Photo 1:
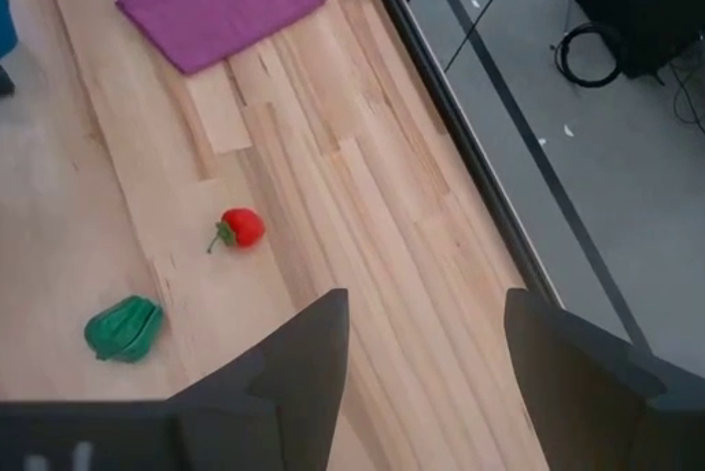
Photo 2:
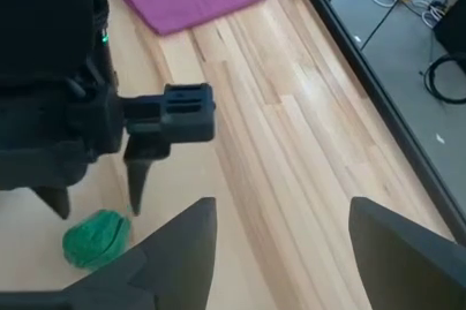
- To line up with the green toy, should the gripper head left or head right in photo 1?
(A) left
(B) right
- (A)
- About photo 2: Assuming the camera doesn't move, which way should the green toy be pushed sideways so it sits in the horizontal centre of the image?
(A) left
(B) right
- (B)
